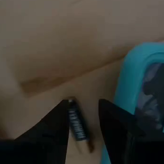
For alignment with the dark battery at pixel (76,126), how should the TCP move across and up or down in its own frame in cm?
left: 0.3 cm, down: 2.7 cm
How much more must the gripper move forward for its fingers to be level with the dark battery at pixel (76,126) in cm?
1.3 cm
